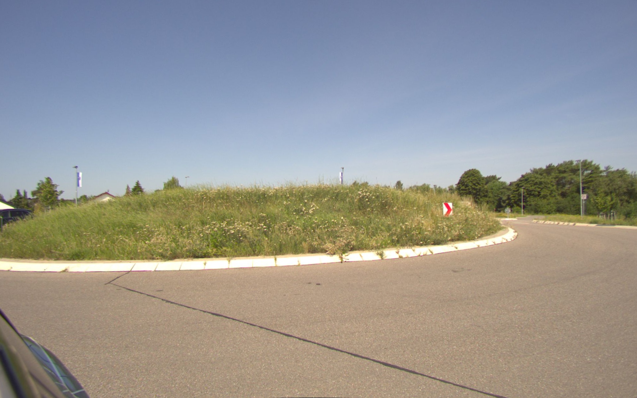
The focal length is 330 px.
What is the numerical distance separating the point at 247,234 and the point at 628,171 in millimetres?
95032

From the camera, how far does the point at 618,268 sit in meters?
6.73

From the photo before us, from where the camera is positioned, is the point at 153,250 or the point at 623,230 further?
the point at 623,230

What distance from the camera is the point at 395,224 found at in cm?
952

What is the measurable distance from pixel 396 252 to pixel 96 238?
7.80 m

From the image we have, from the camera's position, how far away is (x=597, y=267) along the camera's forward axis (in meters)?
6.70

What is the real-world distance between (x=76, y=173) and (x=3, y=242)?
29703mm

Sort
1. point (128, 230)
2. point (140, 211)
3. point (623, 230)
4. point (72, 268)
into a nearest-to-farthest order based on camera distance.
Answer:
point (72, 268)
point (128, 230)
point (140, 211)
point (623, 230)

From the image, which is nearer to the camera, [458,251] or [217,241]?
[217,241]

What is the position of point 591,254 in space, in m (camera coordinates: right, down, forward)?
(6.95, 1.37, 8.28)

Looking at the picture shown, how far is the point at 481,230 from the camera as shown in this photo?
392 inches

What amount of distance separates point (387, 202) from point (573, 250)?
5.44 meters

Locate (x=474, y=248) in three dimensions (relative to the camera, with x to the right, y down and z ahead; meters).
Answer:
(4.48, 1.37, 9.22)

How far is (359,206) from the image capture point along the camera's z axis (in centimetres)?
1123

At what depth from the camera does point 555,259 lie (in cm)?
755

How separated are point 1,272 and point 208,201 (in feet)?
23.2

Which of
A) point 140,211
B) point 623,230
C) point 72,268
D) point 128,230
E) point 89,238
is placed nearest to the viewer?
point 72,268

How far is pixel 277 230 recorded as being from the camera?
8415 millimetres

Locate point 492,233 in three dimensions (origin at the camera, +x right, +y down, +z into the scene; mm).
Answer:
(6160, 1183, 11406)

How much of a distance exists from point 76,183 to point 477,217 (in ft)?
129

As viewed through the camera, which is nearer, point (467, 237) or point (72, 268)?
point (72, 268)

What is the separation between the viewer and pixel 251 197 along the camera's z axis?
13.0m

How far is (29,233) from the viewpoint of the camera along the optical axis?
10589 millimetres
